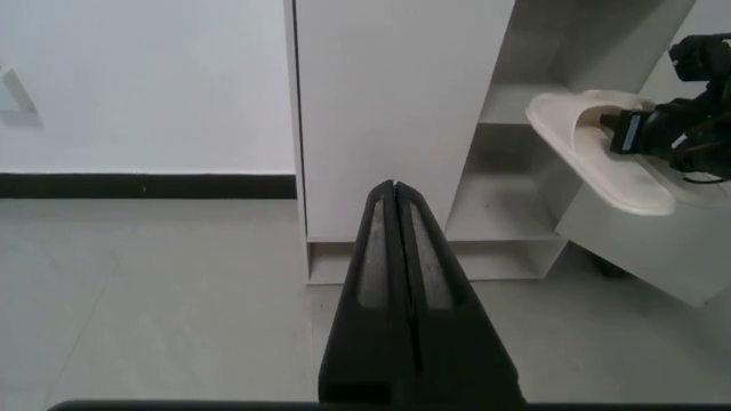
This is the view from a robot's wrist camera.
**What's the depth to the spot at (x=43, y=50)? (in inches)**
26.7 inches

**Compute the depth difference, the spot at (x=45, y=31) minus the spot at (x=350, y=164). (in inches)**
3.6 inches

**depth check: the spot at (x=709, y=105) beyond the spot at (x=163, y=99)?**
nope

**What's the camera depth reading for the spot at (x=401, y=24)? (in inches)**
17.3 inches

